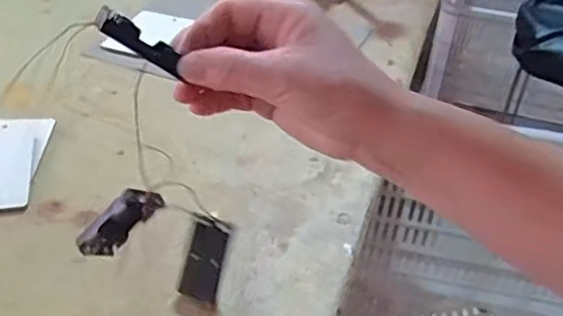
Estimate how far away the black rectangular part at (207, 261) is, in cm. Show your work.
Opposite edges: (216, 220), (195, 300)
Actual span ≈ 5.7 cm
Span in the image = √((216 − 195)² + (300 − 220)²) = 83 px
Focal length ≈ 640 px
Distance = focal length × actual span ÷ span in the image = 640 × 5.7 ÷ 83 = 44.0 cm
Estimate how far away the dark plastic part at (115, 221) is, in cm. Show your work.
Opposite edges: (83, 255), (151, 191)
Actual span ≈ 6.0 cm
Span in the image = √((151 − 83)² + (255 − 191)²) = 93 px
Distance = focal length × actual span ÷ span in the image = 640 × 6.0 ÷ 93 = 41.3 cm
